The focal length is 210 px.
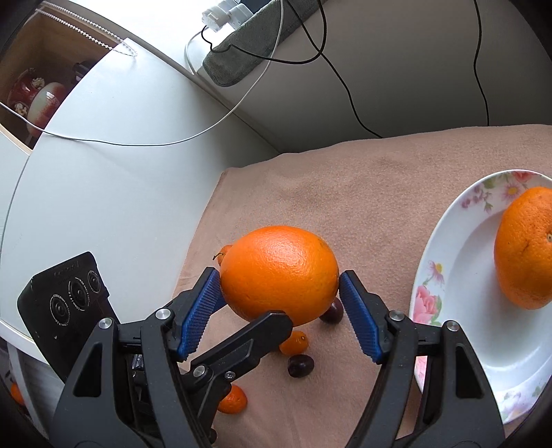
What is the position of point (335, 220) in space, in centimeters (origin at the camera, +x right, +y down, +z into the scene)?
(5.9, 0.3, 21.0)

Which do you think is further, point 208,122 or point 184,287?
point 208,122

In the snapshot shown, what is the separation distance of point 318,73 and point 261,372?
0.417m

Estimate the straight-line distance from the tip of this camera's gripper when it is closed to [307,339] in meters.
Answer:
0.088

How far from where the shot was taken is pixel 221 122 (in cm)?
43.2

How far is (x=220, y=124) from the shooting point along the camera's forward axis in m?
0.431

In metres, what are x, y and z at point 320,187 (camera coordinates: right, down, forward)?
(0.050, -0.035, 0.241)

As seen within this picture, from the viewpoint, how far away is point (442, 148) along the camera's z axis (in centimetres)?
15.5

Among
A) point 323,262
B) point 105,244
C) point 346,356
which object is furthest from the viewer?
point 105,244

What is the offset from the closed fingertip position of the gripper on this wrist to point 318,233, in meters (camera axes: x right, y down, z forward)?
(0.042, -0.021, 0.088)

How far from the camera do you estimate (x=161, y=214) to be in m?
0.345

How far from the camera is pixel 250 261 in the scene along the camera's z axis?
102mm

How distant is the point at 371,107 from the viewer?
0.300m

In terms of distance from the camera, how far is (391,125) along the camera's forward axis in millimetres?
315

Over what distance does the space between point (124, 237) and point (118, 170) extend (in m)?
0.115

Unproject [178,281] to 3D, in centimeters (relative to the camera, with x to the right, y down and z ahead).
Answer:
(-18.9, 12.2, 36.5)

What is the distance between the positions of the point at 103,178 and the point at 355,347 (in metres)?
0.411

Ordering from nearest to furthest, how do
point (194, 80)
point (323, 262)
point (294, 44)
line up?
1. point (323, 262)
2. point (294, 44)
3. point (194, 80)

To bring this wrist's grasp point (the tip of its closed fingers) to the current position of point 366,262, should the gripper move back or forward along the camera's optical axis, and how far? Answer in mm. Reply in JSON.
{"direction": "forward", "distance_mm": 41}

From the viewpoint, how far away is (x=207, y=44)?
34.7 cm

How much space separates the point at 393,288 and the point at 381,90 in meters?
0.291

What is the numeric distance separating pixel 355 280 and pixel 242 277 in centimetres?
5.7

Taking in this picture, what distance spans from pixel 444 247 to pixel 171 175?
411 mm

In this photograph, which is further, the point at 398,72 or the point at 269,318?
the point at 398,72

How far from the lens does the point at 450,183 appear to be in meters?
0.140

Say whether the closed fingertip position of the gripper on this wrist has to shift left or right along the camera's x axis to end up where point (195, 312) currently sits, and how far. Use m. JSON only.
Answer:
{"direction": "left", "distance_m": 0.035}

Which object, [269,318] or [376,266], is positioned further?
[376,266]
